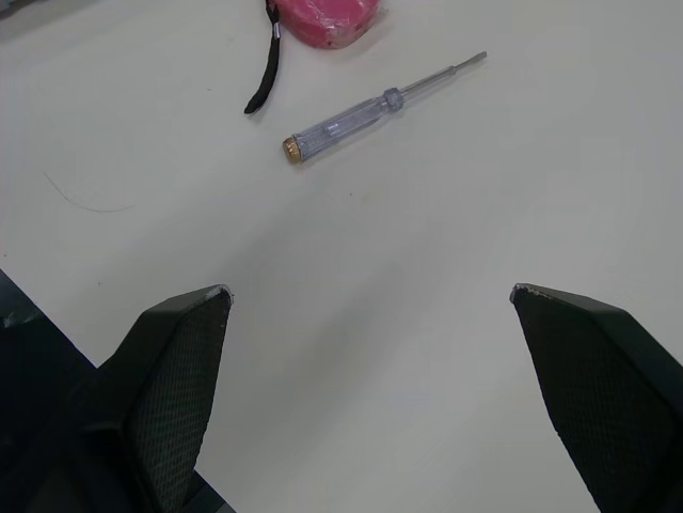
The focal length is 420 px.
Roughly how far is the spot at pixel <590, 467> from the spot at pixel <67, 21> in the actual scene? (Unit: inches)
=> The straight-line distance between the spot at pixel <590, 467> and the spot at pixel <67, 21> is 10.9 inches.
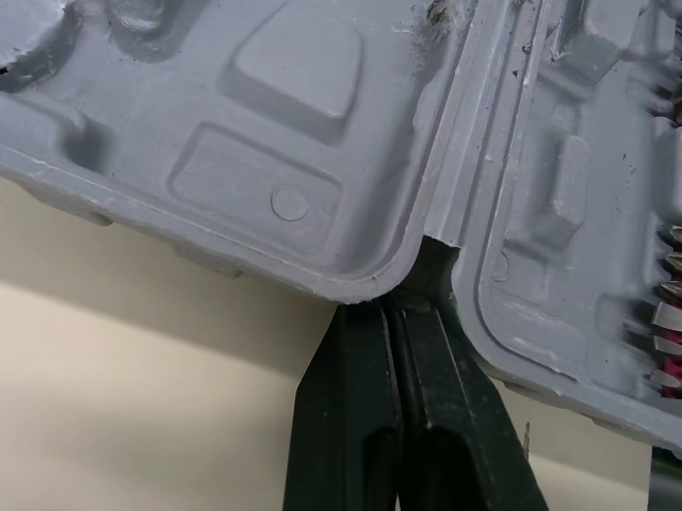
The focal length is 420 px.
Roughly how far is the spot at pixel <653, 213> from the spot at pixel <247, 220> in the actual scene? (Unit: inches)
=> The straight-line distance between the spot at pixel <653, 213> and the spot at pixel <247, 220> is 4.5 inches.
